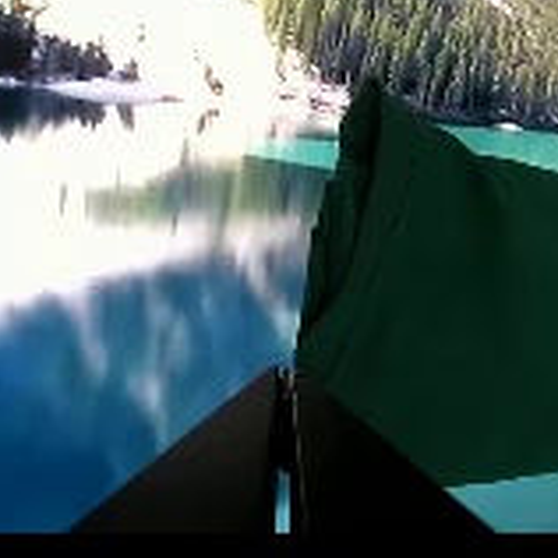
Input: Give me the depth of the point at (217, 93).
Output: About 370 millimeters from the camera.
Input: Tell which is farther away: the point at (524, 121) or the point at (206, 114).
Output: The point at (524, 121).
Input: How far is the point at (305, 213) from where the picture was taken?
Output: The point at (305, 213) sits about 405 millimeters away.
